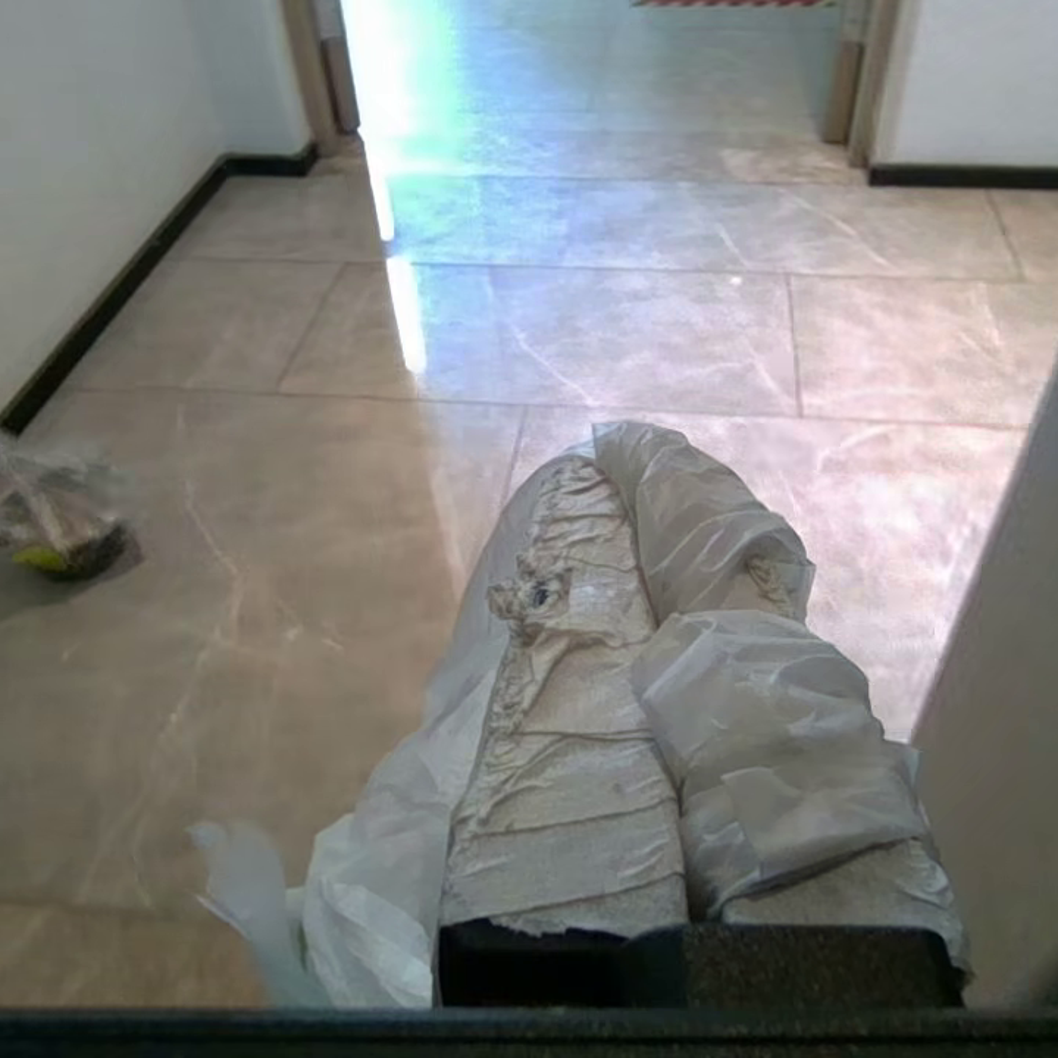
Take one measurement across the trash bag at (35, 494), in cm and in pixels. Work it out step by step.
True span ≈ 14.2 cm
Endpoints: (10, 556), (54, 450)
Span in pixels = √((54 − 10)² + (556 − 450)²) = 115 px
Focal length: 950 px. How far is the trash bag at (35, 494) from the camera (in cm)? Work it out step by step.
Distance = focal length × true span ÷ span in pixels = 950 × 14.2 ÷ 115 = 117.3 cm
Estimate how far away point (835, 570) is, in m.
1.194
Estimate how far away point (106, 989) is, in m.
0.862
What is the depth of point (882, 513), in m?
1.263
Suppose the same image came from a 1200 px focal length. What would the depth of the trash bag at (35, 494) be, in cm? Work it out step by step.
Distance = focal length × true span ÷ span in pixels = 1200 × 14.2 ÷ 115 = 148.2 cm
